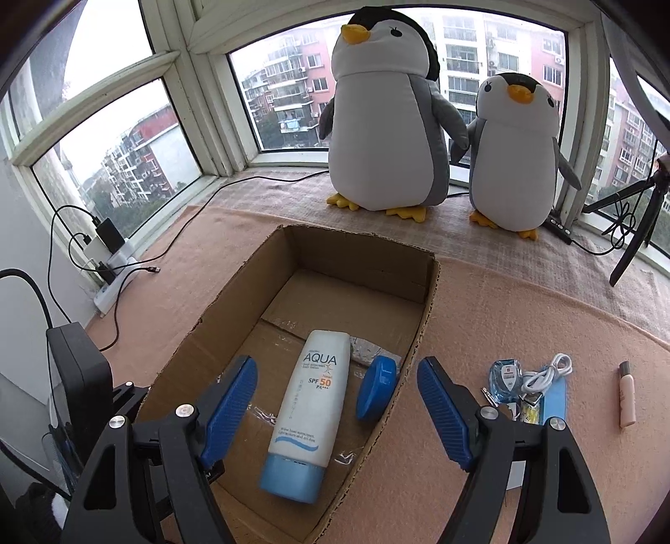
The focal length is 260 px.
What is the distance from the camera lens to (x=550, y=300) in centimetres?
21.6

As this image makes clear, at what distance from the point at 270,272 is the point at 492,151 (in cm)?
29.5

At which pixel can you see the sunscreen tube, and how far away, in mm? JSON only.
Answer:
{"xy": [312, 406], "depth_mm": 172}

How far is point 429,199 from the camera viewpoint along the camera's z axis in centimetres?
31.8

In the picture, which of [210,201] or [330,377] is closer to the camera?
[330,377]

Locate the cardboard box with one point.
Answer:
(423, 318)

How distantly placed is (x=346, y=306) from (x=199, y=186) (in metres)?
0.52

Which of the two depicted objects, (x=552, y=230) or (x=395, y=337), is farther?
(x=552, y=230)

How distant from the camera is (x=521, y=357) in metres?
0.19

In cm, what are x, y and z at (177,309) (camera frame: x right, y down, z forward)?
(-21.8, 2.7, 30.7)

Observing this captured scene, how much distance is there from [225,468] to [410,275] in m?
0.24

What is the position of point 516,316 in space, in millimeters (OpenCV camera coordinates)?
(184, 27, 216)

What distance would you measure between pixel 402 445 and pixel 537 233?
318 millimetres

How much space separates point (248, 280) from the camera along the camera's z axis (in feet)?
0.80

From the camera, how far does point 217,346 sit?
0.23 m

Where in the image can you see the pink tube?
(627, 393)

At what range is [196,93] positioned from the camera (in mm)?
389

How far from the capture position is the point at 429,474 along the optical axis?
15.1 cm

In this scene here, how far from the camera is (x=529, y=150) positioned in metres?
0.20

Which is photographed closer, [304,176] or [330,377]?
[330,377]
